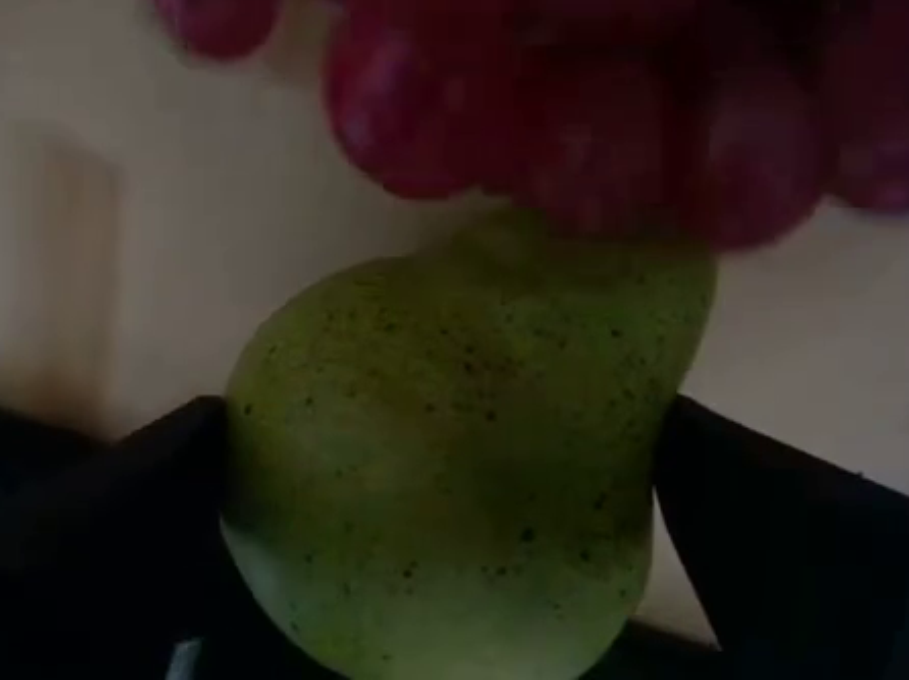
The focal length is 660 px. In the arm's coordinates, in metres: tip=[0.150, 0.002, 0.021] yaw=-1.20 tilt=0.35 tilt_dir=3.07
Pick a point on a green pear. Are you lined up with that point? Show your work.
Green pear: pixel (453, 385)
Spot straight below the gripper: (449, 435)
Offset right in the image ~ 0.001 m
Offset up in the image ~ 0.021 m
Image right, in the arm's axes = (cos(yaw), sin(yaw)) = (cos(-1.20), sin(-1.20)) = (0.362, -0.932)
Image up, in the arm's axes = (-sin(yaw), cos(yaw)) = (0.932, 0.362)
Move = offset right * image right + offset up * image up = 0.001 * (0.362, -0.932) + 0.021 * (0.932, 0.362) = (0.020, 0.007) m
Goal = tip + move = (0.150, 0.002) + (0.020, 0.007) = (0.170, 0.009) m
Length of the move = sqrt(0.020**2 + 0.007**2) = 0.021 m
Lined up (within 0.02 m)? 0.021 >= 0.02, so no
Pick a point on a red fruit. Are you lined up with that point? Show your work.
Red fruit: pixel (416, 96)
Spot straight below the gripper: (449, 435)
Offset right in the image ~ -0.006 m
Offset up in the image ~ 0.057 m
Image right, in the arm's axes = (cos(yaw), sin(yaw)) = (cos(-1.20), sin(-1.20)) = (0.362, -0.932)
Image up, in the arm's axes = (-sin(yaw), cos(yaw)) = (0.932, 0.362)
Move = offset right * image right + offset up * image up = -0.006 * (0.362, -0.932) + 0.057 * (0.932, 0.362) = (0.051, 0.026) m
Goal = tip + move = (0.150, 0.002) + (0.051, 0.026) = (0.201, 0.028) m
Length of the move = sqrt(0.051**2 + 0.026**2) = 0.057 m
Lined up (within 0.02 m)? 0.057 >= 0.02, so no
